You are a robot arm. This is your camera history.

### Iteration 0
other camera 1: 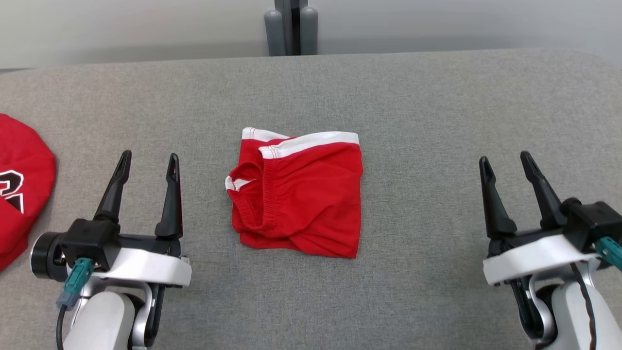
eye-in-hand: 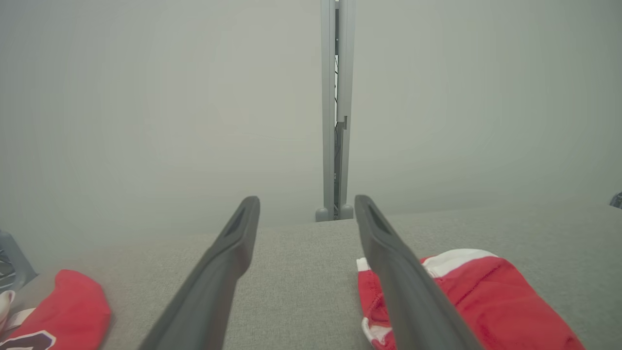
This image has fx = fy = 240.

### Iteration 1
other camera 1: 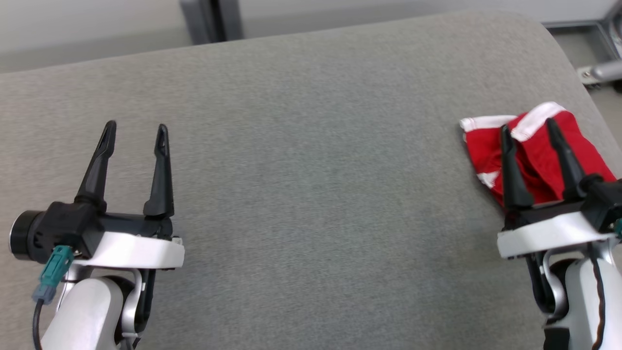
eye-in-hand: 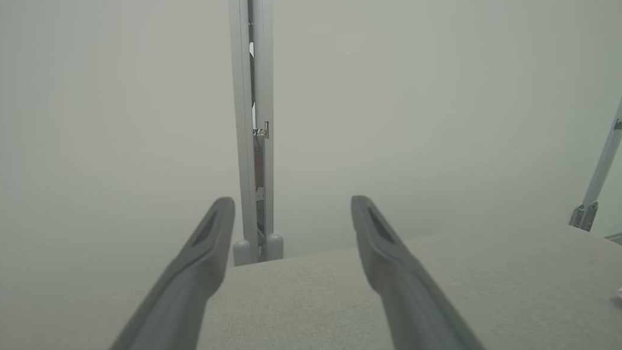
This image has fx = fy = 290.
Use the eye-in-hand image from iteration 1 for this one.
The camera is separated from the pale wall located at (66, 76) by 45.9 cm.
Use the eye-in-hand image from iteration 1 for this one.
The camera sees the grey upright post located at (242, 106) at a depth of 56.4 cm.
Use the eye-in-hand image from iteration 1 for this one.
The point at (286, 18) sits 53.8 cm from the camera.
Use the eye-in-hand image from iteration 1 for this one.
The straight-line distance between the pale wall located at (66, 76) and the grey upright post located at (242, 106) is 29.4 cm.
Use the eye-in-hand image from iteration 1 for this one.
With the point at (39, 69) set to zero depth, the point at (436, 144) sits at 27.4 cm.
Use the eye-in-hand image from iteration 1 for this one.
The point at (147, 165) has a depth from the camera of 54.4 cm.
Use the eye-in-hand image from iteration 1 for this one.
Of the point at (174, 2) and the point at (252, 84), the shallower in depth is the point at (174, 2).
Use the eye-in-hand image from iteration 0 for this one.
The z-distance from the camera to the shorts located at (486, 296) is 20.2 cm.
